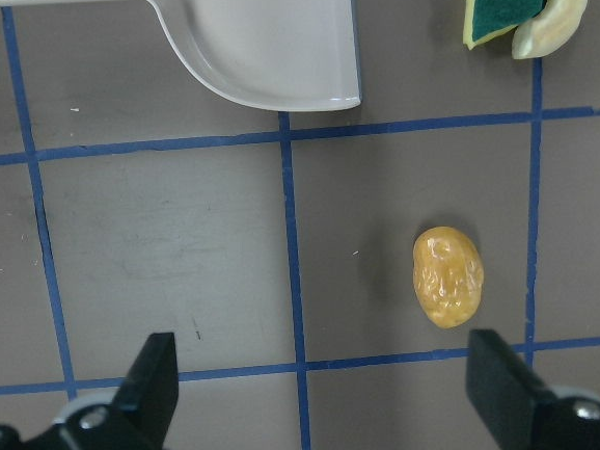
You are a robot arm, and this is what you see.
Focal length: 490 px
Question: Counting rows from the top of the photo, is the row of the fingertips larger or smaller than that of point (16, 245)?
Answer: larger

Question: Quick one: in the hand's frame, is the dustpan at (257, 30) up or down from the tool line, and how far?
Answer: 0.144 meters up

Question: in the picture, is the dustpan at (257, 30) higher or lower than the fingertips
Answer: higher

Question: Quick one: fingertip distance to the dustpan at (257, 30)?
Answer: 0.346 meters

